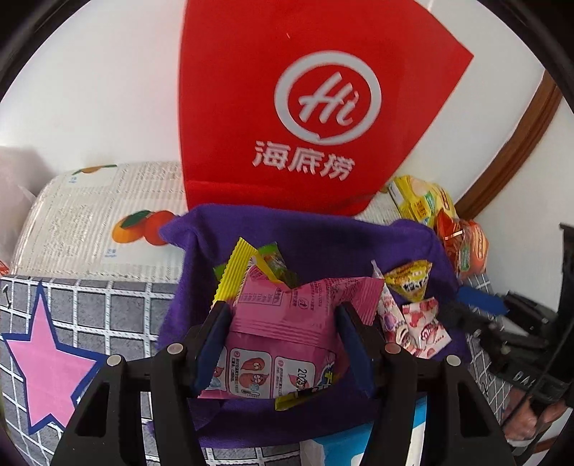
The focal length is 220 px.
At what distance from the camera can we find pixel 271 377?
9.2 centimetres

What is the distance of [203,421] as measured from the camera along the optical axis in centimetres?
10.8

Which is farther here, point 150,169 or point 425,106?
point 150,169

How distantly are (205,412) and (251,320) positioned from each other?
0.090 metres

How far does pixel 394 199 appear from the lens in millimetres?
354

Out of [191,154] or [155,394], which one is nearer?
[155,394]

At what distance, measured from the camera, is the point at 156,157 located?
0.859 feet

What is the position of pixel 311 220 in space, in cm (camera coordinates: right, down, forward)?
(3.0, -2.9, 22.9)

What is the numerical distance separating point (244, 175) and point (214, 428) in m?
0.217

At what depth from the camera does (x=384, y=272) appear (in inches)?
9.98

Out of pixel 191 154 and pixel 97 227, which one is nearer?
pixel 191 154

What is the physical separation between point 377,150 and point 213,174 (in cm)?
15.8

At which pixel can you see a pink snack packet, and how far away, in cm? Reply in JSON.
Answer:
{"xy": [287, 322], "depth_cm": 9.7}

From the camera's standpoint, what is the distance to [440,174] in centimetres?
39.3

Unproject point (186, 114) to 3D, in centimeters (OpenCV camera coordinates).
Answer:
(-7.3, -10.1, 13.2)

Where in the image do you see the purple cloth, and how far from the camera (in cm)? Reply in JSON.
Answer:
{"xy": [323, 244], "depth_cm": 24.1}

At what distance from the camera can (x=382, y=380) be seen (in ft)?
0.201

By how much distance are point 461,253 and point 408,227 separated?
0.112 meters

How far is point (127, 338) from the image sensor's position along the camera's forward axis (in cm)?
14.6
